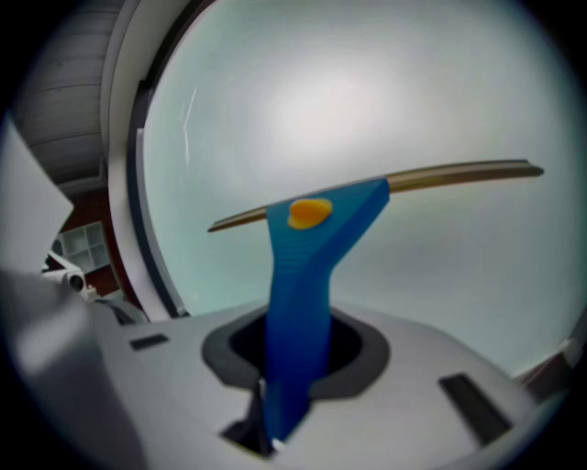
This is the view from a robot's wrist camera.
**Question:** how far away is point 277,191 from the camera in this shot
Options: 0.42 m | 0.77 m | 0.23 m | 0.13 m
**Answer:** 0.13 m

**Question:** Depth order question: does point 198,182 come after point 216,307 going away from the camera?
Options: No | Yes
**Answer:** No

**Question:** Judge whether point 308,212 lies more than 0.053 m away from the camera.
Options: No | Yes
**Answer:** Yes

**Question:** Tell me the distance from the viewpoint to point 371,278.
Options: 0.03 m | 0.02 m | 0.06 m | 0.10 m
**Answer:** 0.10 m

